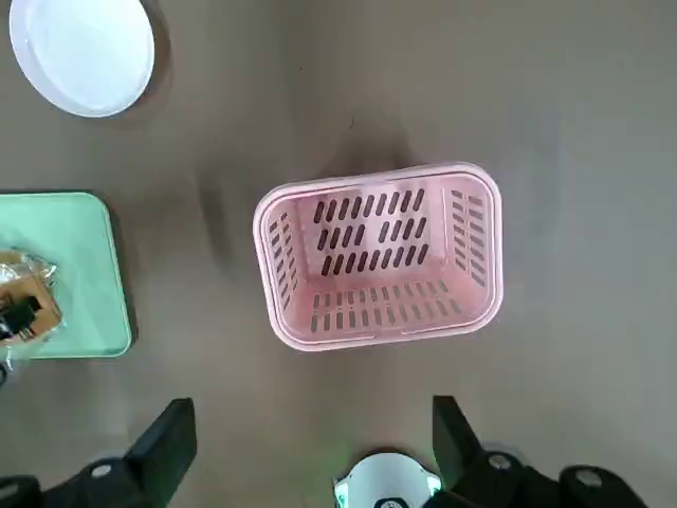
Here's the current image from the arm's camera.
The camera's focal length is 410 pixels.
From the camera, how far is the basket at (x=379, y=257)?
A. 14.2cm
B. 29.6cm
C. 61.8cm
Answer: C
What is the depth value of the spot at (x=66, y=461)?
A. 109.5cm
B. 163.3cm
C. 73.4cm
Answer: C
Say which is more distant from the camera: the spot at (x=313, y=467) or the spot at (x=39, y=126).
A. the spot at (x=313, y=467)
B. the spot at (x=39, y=126)
Answer: A
